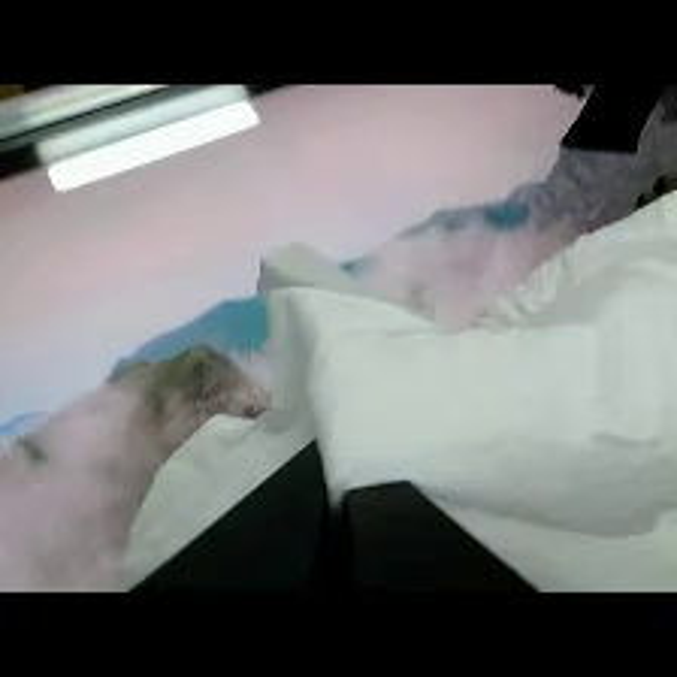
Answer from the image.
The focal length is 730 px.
Input: camera to the surface at 37,146 distance pls
Reply in plain English.
Output: Roughly 84 cm.
Input: camera to the surface at 521,197 distance pls
Reply in plain English.
Output: Roughly 82 cm.
Input: camera to the surface at 427,128 distance pls
Reply in plain English.
Output: Roughly 87 cm.
Input: camera to the surface at 463,303 distance pls
Reply in plain English.
Output: Roughly 74 cm.
